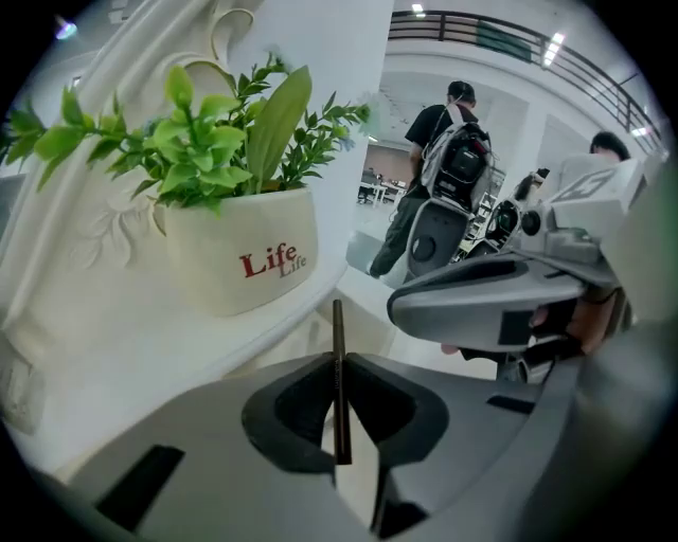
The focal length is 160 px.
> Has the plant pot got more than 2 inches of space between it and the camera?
Yes.
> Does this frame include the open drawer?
No.
